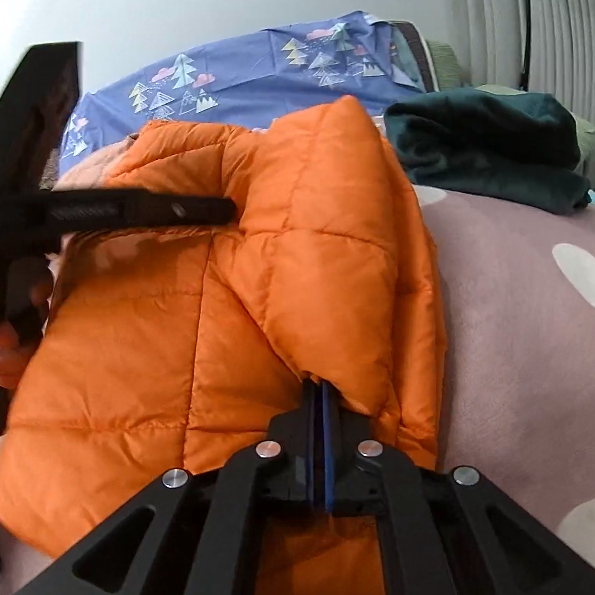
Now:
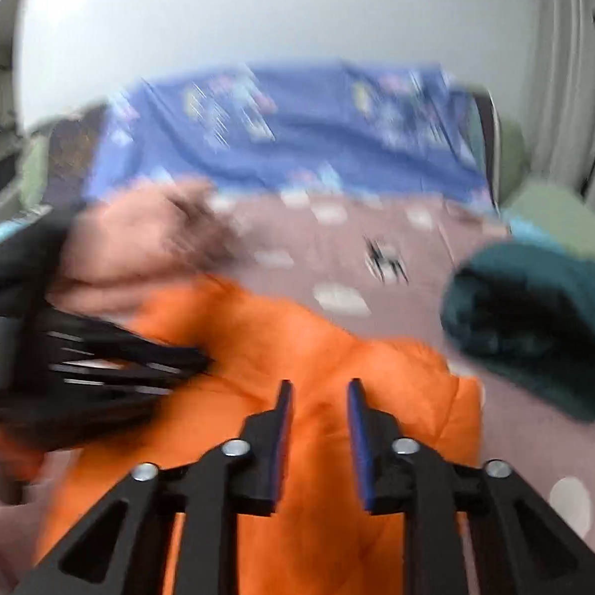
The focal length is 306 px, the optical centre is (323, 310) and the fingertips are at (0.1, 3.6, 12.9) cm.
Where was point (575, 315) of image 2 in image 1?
[507, 112]
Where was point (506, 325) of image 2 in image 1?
[451, 150]
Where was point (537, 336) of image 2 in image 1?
[484, 154]
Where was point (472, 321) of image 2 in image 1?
[415, 146]
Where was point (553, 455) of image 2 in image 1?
[542, 230]
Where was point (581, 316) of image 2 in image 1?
[513, 111]
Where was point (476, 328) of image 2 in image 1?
[420, 153]
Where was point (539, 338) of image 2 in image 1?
[487, 155]
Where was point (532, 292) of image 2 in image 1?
[457, 104]
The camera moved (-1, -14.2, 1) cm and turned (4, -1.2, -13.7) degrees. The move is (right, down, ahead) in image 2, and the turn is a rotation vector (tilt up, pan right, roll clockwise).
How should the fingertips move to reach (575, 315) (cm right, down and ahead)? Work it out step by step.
In image 1: (507, 112)
Lens distortion: too large to triangulate
Estimated depth ≈ 21.4 cm
Right of the camera ≈ 23.5 cm
Down from the camera ≈ 0.5 cm
From the fingertips = (right, down, depth) - fingertips = (23.5, 0.5, 21.4) - (0.1, 3.6, 12.9) = (23.4, -3.1, 8.5) cm
Between the fingers? no
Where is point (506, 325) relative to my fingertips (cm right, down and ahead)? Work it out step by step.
In image 1: (451, 150)
Lens distortion: too large to triangulate
Estimated depth ≈ 27.3 cm
Right of the camera ≈ 18.8 cm
Down from the camera ≈ 1.5 cm
From the fingertips = (right, down, depth) - fingertips = (18.8, 1.5, 27.3) - (0.1, 3.6, 12.9) = (18.7, -2.1, 14.4) cm
Between the fingers? no
